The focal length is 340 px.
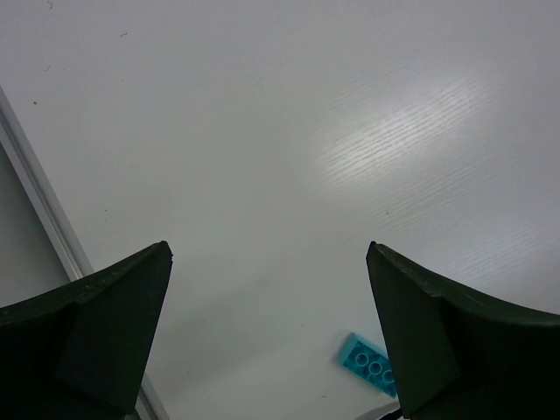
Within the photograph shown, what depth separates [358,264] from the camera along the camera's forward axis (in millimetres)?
357

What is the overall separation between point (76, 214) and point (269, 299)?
0.221 metres

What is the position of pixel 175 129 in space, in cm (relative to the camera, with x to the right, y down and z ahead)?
(-11.3, -8.4, 35.7)

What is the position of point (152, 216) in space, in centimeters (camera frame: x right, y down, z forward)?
(-13.6, 0.6, 35.7)

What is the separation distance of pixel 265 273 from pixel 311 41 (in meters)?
0.247

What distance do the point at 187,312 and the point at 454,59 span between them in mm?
385

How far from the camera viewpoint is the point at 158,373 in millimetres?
356

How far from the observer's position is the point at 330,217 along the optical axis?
1.172 feet

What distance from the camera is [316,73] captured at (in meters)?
0.357

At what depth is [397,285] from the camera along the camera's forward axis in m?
0.112

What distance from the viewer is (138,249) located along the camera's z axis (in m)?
0.356

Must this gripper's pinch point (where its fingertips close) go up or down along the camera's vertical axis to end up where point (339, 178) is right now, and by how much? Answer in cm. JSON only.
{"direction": "up", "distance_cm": 5.2}

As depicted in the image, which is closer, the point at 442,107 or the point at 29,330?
the point at 29,330

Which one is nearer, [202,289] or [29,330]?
[29,330]

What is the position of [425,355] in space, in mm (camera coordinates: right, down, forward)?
(38, 39, 91)

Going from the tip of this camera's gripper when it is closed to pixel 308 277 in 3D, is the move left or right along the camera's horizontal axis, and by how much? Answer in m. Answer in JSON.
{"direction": "right", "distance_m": 0.033}

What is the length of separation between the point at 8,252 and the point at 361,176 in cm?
38.5

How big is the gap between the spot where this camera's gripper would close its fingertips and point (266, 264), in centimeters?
21.1

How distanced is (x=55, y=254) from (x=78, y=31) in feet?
0.777

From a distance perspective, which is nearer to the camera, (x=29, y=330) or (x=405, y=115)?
(x=29, y=330)

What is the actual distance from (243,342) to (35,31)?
15.47 inches

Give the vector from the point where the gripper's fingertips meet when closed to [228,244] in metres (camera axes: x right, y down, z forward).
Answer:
(-0.050, 0.017, 0.208)

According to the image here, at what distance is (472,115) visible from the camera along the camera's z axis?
0.357m

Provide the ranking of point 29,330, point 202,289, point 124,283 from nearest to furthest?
point 29,330 < point 124,283 < point 202,289

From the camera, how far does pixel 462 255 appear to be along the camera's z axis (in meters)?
0.357

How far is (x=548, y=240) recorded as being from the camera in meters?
0.356

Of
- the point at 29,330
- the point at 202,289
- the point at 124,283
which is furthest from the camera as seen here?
the point at 202,289
